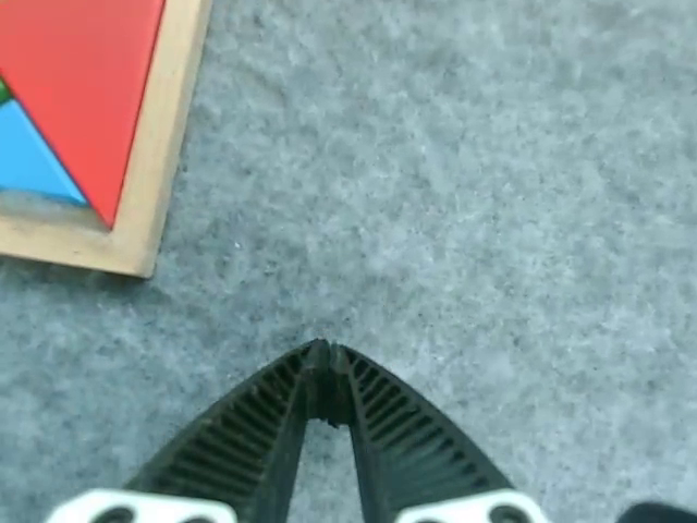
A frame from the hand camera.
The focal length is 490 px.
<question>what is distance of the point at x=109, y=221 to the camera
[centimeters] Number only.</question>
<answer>12.5</answer>
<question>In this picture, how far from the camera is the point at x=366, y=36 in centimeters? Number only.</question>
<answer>14.7</answer>
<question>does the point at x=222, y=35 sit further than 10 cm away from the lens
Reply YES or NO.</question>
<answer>YES</answer>
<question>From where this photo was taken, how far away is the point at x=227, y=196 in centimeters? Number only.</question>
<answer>13.6</answer>
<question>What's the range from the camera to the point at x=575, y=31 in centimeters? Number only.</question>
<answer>15.4</answer>
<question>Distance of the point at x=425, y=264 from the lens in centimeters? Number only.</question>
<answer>13.8</answer>
